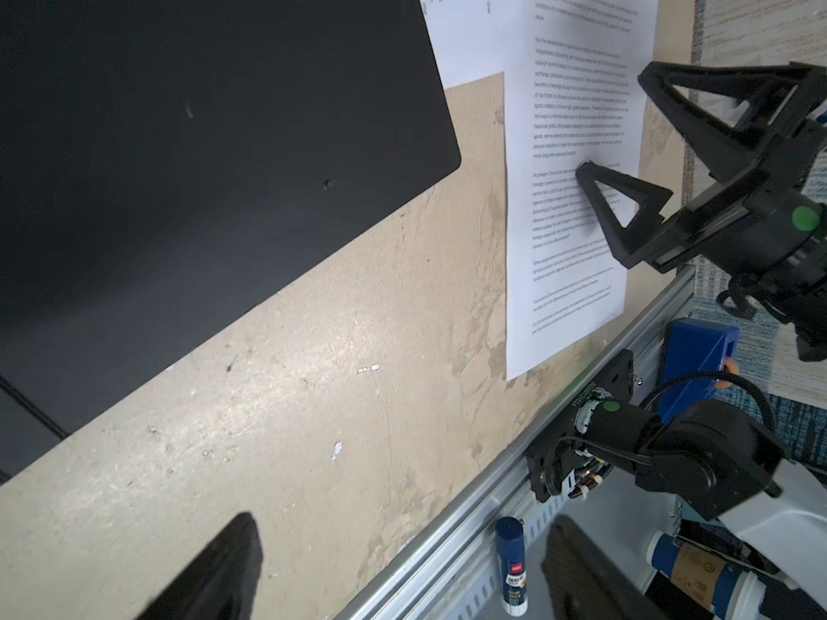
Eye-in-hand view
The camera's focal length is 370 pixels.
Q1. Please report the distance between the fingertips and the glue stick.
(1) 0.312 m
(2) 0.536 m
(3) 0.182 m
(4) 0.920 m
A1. 1

